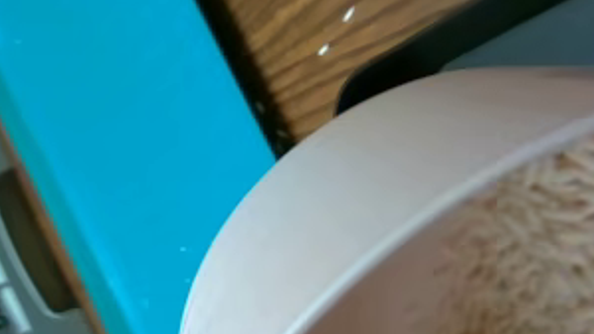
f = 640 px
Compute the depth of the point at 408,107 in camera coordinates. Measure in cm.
10
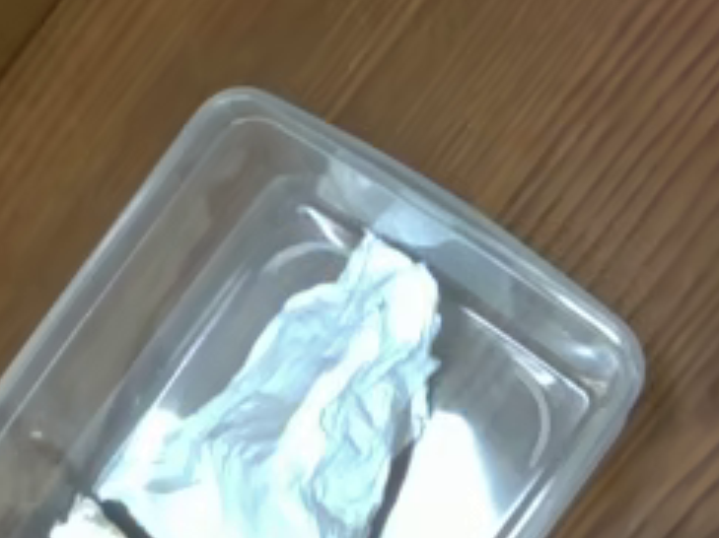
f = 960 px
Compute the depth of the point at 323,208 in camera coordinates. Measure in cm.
44
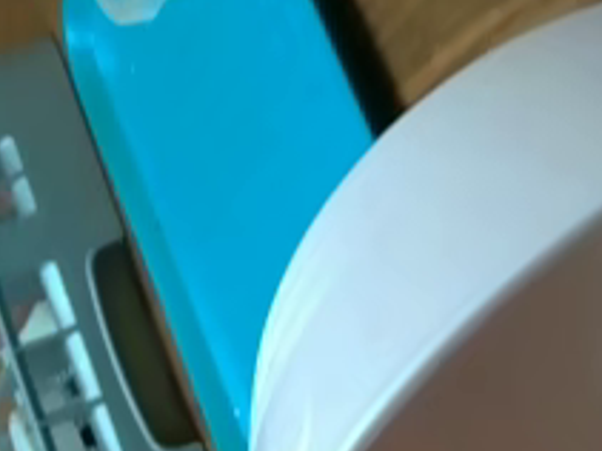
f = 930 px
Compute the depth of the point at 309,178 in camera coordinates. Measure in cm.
38
